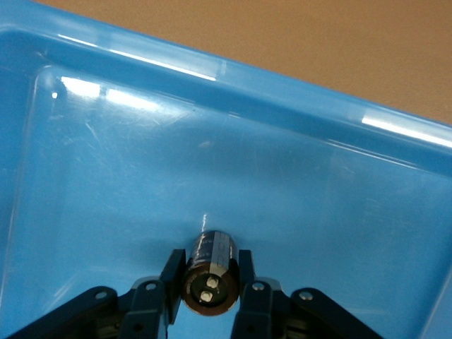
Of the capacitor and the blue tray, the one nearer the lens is the capacitor.
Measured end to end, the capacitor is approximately 4.9cm.
